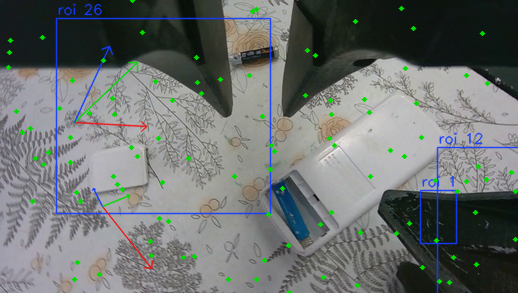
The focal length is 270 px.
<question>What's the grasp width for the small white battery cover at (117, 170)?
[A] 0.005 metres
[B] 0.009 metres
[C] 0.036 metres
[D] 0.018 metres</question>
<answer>[C] 0.036 metres</answer>
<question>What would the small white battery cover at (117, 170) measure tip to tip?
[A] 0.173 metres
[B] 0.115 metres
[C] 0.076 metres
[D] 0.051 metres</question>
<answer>[D] 0.051 metres</answer>
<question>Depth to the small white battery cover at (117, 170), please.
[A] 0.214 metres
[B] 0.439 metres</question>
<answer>[A] 0.214 metres</answer>
